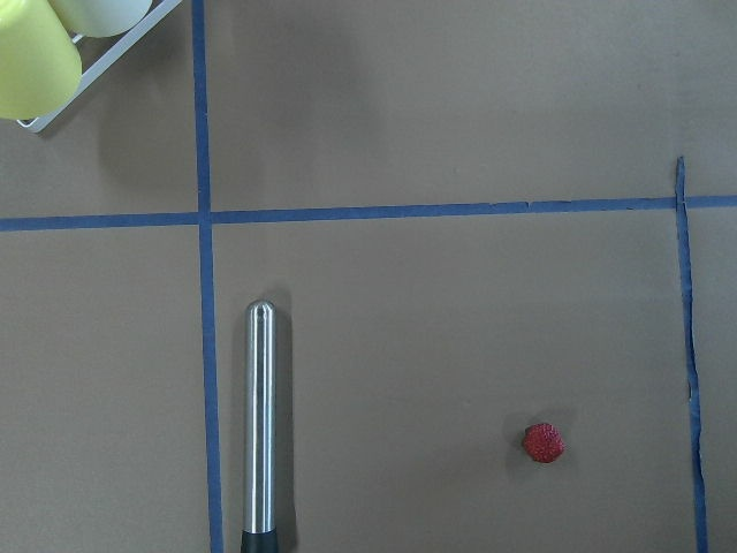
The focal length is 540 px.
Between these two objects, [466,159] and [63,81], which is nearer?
[63,81]

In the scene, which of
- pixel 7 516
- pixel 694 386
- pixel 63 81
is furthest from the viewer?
pixel 694 386

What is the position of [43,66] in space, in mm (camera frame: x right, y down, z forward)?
(-192, -125, 313)

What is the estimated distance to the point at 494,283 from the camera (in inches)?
17.44

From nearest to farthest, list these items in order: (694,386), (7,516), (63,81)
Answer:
(63,81) → (7,516) → (694,386)

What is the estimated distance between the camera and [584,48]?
457 mm

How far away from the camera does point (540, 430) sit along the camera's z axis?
42.1 centimetres

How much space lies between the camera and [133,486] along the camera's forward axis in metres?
0.414

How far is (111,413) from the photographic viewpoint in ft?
1.361

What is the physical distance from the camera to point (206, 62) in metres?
0.431

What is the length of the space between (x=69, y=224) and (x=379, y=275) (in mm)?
246

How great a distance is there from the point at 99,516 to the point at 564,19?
554mm

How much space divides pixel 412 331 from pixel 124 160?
26.6cm

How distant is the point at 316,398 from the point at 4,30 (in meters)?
0.308

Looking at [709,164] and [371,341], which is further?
[709,164]

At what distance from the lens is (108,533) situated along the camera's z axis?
41.1 cm

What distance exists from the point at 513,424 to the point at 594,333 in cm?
10.3

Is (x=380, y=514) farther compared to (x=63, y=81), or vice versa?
(x=380, y=514)

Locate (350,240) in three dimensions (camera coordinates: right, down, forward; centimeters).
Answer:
(-1.5, -3.2, 43.5)

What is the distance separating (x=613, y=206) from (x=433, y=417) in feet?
0.765

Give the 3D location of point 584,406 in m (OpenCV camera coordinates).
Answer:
(0.179, 0.105, 0.445)

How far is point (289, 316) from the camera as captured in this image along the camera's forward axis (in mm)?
429

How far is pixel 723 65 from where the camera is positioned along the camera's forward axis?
18.39 inches
